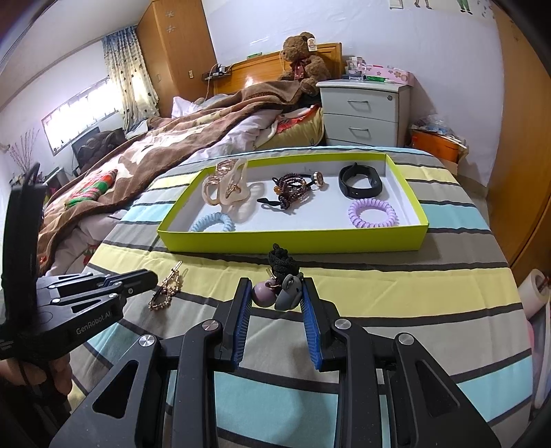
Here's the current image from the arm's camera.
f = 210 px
- I'd like the distance from the camera to the lime-green tray at (293, 238). Use mm. No need to be exact.
= 181
- Relative to the camera, is the spot at pixel (276, 193) farther off than the nightstand at (365, 110)? True or false?
= false
- Q: distance between the nightstand at (365, 110) and the spot at pixel (153, 113)? Use mm. No need to be exact.
= 2494
- distance camera the spot at pixel (180, 140)
Use mm. No need to be exact.
= 891
